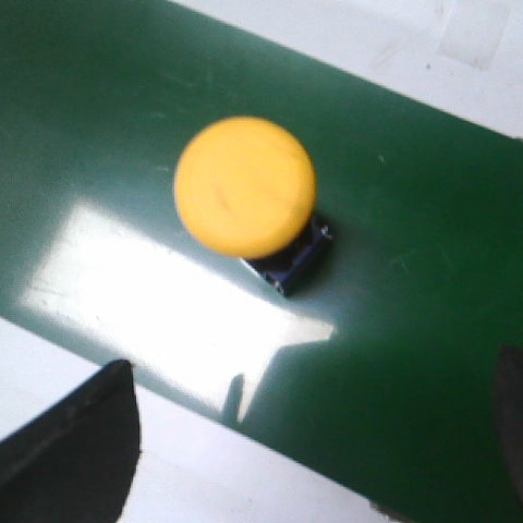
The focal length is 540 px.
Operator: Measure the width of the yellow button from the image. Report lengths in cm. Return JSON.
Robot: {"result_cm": 3.6}
